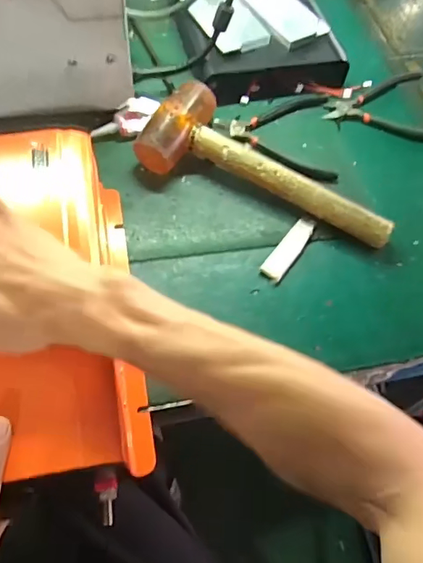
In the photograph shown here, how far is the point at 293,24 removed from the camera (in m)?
0.602

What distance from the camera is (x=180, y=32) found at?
0.649 metres

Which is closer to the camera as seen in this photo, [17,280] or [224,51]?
[17,280]

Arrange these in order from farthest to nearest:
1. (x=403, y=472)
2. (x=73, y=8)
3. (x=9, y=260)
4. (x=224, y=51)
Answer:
(x=224, y=51) → (x=73, y=8) → (x=9, y=260) → (x=403, y=472)

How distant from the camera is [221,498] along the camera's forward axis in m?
1.006

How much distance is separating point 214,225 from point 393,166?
0.762 ft

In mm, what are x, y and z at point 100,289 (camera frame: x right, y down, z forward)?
(-72, 5, 312)

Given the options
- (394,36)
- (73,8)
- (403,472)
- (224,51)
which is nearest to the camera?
(403,472)

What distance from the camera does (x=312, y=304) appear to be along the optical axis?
1.536 ft

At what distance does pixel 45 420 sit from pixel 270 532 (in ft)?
2.561

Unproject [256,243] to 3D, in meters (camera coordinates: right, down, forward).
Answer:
(0.046, -0.039, 0.497)

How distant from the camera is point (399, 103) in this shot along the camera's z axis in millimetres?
1675

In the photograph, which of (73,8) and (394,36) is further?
(394,36)

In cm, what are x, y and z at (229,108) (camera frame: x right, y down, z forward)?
(2.2, -21.0, 59.2)

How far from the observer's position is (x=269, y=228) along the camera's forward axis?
50.7cm

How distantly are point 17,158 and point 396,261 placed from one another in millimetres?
371

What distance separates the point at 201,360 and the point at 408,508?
14.3 cm

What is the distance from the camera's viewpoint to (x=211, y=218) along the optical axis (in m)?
0.512

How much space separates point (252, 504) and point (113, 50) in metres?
0.850

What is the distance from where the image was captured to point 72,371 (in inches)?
12.91

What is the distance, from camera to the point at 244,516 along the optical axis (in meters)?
0.984

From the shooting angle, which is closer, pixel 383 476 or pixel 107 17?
pixel 383 476

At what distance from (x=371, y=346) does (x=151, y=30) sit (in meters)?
0.490
